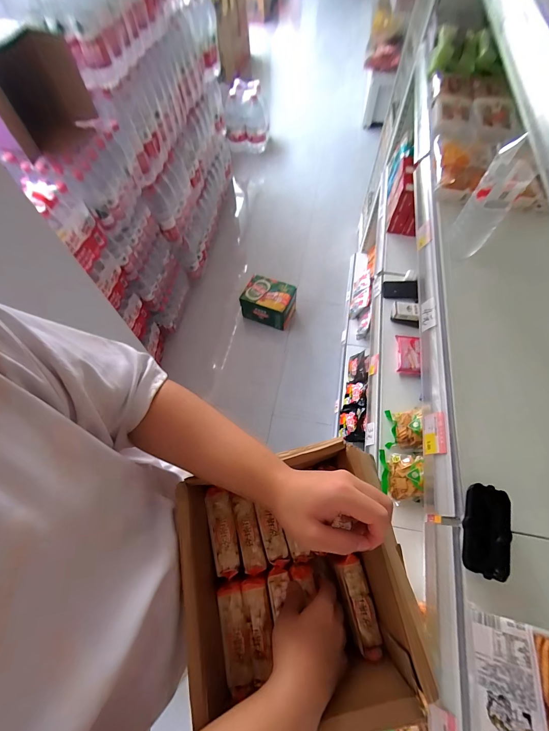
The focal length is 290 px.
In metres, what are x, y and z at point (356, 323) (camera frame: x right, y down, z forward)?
(0.440, -0.202, 1.579)

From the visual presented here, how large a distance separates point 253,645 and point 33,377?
404 mm

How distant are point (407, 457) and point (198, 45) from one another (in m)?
2.031

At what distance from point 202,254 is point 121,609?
197.5cm

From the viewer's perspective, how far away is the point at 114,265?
49.13 inches

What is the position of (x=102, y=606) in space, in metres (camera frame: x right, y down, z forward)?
(-0.145, 0.205, 0.229)

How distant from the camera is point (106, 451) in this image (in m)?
0.288

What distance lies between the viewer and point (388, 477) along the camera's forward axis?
2.535 feet

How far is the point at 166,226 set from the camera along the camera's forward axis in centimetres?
150.6

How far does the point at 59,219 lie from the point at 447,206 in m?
1.099

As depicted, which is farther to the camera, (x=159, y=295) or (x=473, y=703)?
(x=159, y=295)

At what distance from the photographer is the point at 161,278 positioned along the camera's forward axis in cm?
153.9

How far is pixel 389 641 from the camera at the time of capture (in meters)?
0.326

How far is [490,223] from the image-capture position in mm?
551

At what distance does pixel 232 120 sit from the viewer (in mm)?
2362

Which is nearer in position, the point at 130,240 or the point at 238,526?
the point at 238,526

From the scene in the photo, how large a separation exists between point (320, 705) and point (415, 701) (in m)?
0.106

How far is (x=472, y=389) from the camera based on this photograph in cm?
72.4

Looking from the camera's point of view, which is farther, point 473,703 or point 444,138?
point 444,138

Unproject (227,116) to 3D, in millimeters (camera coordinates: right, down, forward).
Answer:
(-332, -1773, 2331)

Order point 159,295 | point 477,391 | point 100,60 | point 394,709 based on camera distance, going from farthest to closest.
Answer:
point 159,295 → point 100,60 → point 477,391 → point 394,709

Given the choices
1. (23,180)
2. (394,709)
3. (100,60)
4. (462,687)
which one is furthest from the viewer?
(100,60)

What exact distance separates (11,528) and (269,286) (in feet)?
5.379
